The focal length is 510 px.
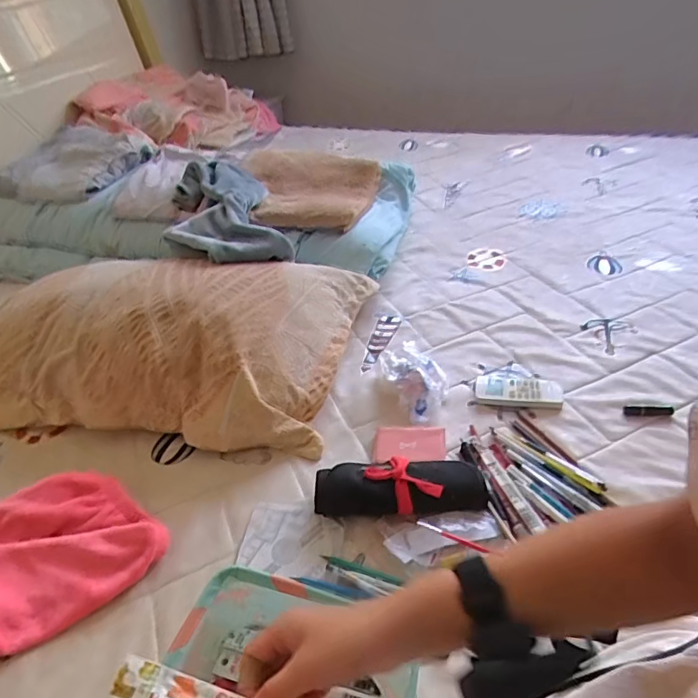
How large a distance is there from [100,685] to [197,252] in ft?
2.256

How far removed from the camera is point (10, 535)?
0.622 m

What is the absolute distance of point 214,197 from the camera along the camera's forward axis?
1.023m

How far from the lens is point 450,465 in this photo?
65.8cm

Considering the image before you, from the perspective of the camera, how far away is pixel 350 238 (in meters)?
1.017

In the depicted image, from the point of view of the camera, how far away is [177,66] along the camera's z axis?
95.79 inches

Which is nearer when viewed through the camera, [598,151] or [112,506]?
[112,506]

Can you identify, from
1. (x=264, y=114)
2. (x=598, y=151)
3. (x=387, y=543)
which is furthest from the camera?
(x=264, y=114)

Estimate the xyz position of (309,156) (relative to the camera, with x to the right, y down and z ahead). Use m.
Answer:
(-0.097, -0.468, 1.236)

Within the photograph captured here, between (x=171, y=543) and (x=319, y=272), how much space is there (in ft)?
1.648

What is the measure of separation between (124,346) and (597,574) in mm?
678

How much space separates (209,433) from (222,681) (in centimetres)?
32.1

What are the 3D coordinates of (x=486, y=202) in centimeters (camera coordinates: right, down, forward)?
(37.7, -40.1, 139.1)

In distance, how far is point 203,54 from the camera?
2.340 metres

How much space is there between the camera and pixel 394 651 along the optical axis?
1.107ft

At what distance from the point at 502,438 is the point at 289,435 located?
30.5 centimetres

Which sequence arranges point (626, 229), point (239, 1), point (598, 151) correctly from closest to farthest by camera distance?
1. point (626, 229)
2. point (598, 151)
3. point (239, 1)

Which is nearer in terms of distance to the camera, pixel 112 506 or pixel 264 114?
pixel 112 506

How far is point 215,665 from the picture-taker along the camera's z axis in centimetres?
52.3

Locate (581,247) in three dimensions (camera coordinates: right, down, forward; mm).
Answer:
(525, -230, 1144)

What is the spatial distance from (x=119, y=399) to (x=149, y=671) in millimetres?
501

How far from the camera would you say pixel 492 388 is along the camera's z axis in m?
0.806

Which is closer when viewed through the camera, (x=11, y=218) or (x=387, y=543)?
(x=387, y=543)
